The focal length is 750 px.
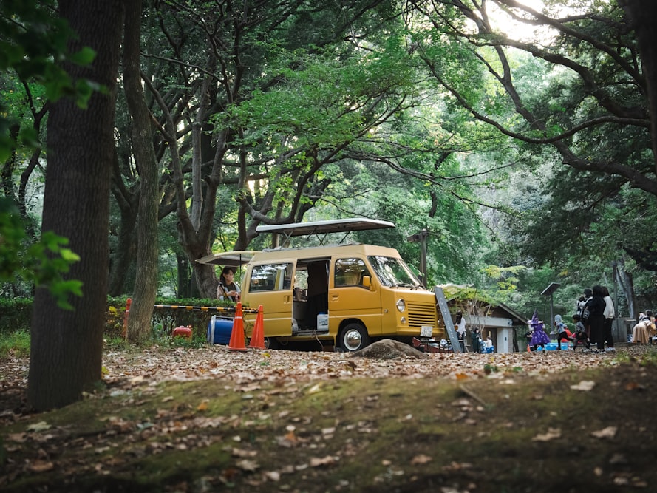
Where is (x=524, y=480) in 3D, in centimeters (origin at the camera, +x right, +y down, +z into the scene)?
(126, 151, 485)

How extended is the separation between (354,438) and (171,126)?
15.6 meters

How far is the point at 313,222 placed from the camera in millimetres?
18701

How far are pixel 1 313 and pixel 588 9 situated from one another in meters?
16.2

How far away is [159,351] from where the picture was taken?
14.0 metres

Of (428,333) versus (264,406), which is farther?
(428,333)

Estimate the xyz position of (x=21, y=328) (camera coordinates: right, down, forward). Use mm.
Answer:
(-7318, 1953, 17799)

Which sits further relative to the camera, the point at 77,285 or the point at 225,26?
the point at 225,26

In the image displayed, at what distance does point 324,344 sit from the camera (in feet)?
60.5

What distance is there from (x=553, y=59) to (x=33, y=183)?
961 inches

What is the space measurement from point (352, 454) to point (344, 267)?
40.0 ft

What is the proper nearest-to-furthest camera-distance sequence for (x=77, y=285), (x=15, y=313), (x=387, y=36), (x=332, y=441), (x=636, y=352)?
(x=77, y=285)
(x=332, y=441)
(x=636, y=352)
(x=15, y=313)
(x=387, y=36)

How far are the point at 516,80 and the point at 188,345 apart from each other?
91.4ft

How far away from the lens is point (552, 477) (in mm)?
4844

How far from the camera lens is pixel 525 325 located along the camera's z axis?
44850 mm

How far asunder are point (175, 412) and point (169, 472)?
1.29 m

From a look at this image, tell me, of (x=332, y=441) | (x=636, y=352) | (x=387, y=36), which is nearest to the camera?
(x=332, y=441)

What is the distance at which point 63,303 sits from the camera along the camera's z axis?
4911 mm

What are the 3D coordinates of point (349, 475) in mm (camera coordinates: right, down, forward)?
(143, 1584, 5189)

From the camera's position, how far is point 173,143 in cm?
1958

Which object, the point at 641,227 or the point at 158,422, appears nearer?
the point at 158,422

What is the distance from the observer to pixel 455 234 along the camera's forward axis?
34.9 metres

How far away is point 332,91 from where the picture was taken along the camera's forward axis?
2025 centimetres
